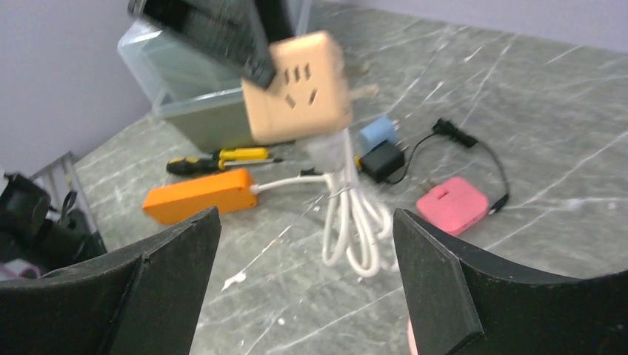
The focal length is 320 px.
If you use the orange block seen at 175,201 as a reference, is the pink adapter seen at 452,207 on the left or the right in the photo? right
what move in the camera's directions, left/right, up/down and forward/back, gets the orange block seen at 175,201 to where the tan socket seen at 301,109 is? Use centimeters. Positive means right and up and forward. +18.7, +7.4, -25.2
When the pink adapter is moved over to the tan socket, does it end up farther from the camera or closer to it? closer
Based on the photo, is the tan socket narrow enough to grip with fingers that open to 15 cm? yes
